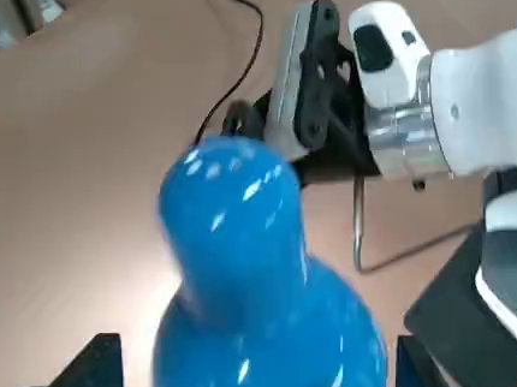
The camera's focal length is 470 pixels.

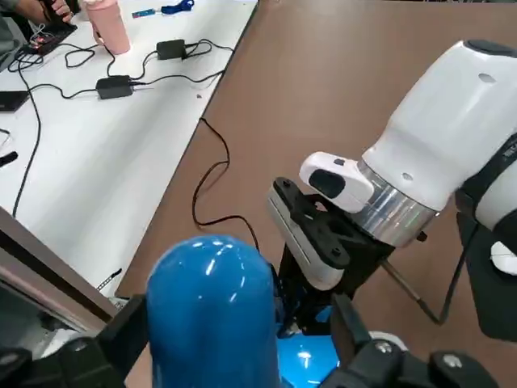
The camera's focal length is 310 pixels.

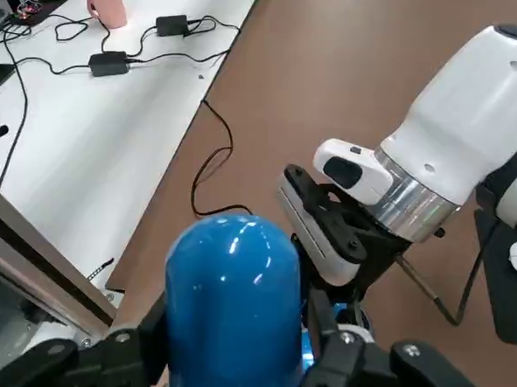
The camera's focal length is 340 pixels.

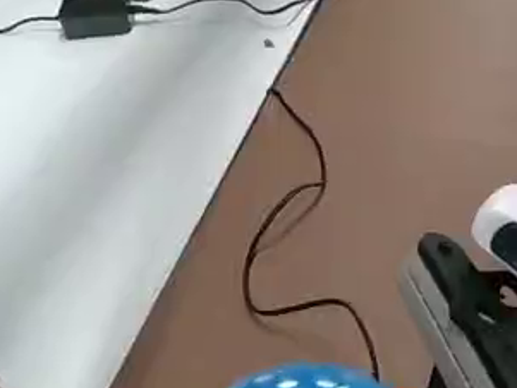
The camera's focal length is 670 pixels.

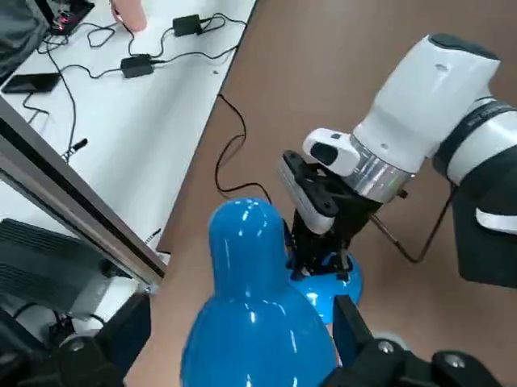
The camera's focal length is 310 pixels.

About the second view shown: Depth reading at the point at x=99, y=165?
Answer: 26 inches
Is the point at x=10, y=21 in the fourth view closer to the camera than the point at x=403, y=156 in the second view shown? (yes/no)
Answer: no
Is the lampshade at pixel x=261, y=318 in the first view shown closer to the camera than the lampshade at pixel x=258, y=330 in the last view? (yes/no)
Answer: yes
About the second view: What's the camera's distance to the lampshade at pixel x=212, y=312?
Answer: 4 inches
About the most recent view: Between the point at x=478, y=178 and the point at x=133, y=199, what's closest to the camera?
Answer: the point at x=478, y=178
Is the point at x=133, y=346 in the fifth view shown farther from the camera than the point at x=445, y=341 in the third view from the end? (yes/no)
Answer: no
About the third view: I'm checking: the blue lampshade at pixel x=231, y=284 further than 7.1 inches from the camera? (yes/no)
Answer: no
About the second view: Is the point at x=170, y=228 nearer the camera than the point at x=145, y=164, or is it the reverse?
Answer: the point at x=170, y=228
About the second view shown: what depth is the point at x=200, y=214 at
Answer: 22 inches
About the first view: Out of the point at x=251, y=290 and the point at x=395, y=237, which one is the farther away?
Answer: the point at x=395, y=237
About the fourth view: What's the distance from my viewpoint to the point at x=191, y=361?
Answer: 21 inches
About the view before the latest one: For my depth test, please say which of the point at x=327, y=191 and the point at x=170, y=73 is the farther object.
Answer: the point at x=170, y=73
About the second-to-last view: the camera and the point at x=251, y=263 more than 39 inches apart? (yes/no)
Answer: no
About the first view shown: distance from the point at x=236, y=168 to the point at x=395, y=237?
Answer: 17 inches
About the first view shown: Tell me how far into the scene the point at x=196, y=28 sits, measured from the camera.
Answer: 21 inches
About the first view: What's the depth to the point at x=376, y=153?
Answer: 13 inches
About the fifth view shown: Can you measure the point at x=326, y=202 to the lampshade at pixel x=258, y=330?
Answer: 7 inches
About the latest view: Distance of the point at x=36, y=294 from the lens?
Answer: 20 inches
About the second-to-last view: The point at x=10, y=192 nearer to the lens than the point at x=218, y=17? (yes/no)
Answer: yes
